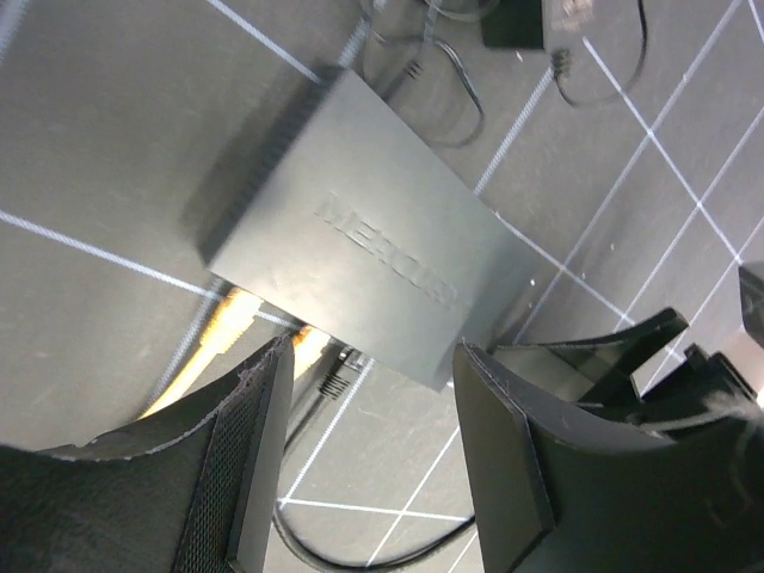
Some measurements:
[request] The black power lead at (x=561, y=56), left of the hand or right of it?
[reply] Right
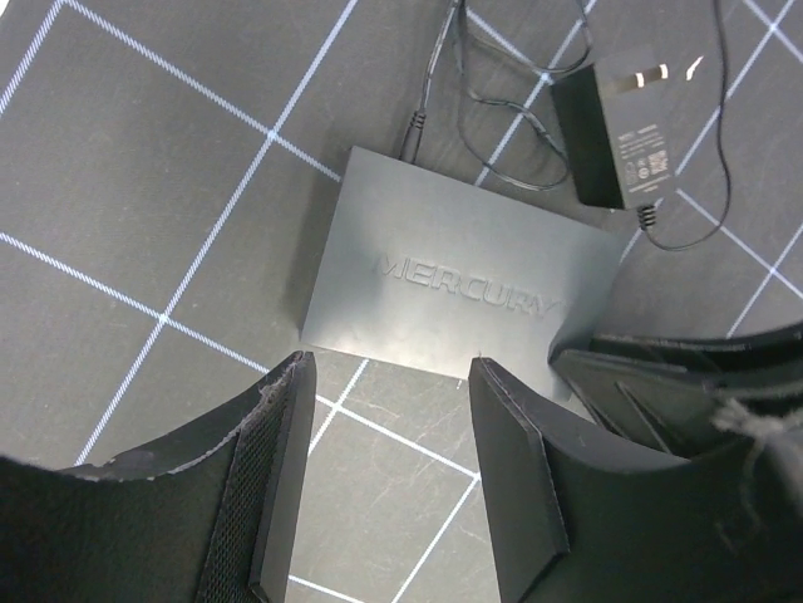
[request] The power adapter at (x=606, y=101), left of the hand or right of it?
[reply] Right
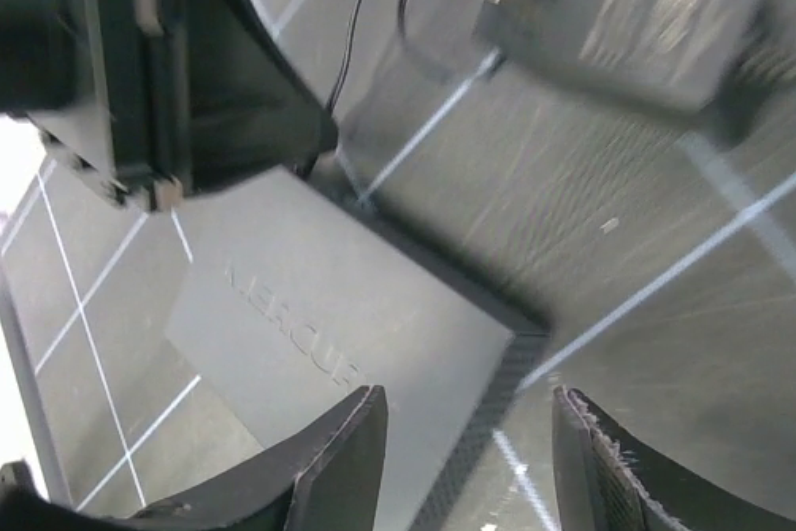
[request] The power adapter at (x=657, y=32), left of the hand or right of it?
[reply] Right
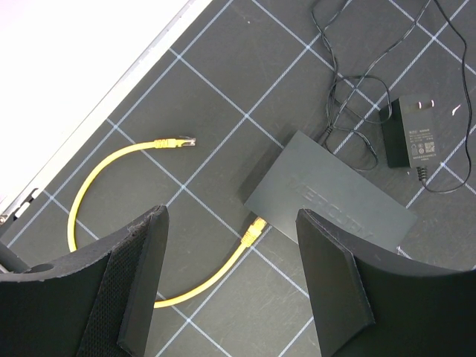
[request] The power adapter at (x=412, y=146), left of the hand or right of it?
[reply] Right
